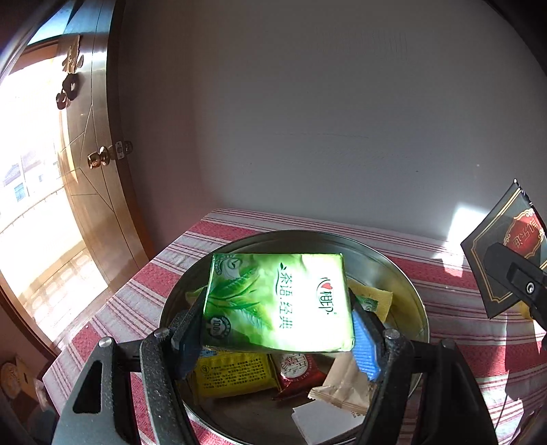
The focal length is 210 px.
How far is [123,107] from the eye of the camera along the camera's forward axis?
510 millimetres

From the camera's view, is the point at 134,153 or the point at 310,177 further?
the point at 134,153

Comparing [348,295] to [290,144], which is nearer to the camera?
[348,295]

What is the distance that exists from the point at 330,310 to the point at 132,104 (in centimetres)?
81.1

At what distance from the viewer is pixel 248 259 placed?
0.104 metres

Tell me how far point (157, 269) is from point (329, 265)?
13.55 inches

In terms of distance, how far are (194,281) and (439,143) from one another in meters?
0.484

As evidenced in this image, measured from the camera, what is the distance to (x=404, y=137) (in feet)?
1.040

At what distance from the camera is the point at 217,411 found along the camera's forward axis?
144mm

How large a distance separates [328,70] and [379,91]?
0.350ft

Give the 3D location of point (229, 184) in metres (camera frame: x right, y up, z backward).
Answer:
(-0.118, 0.135, -0.529)

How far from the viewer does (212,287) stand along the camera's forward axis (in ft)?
0.312

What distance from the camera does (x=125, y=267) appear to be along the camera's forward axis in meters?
0.783

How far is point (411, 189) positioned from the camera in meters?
0.363

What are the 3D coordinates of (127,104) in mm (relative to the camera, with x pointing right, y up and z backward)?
(-523, 465, -496)

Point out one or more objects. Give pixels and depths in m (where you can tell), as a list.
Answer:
- red packet (297,371): 0.159 m
- yellow packet (232,374): 0.154 m
- beige wrapper (342,386): 0.130 m
- door (92,143)
- green tissue pack (278,303): 0.091 m
- round metal tin (403,280): 0.203 m

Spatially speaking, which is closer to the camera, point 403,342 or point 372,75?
point 403,342

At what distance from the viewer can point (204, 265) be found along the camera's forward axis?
0.254 metres
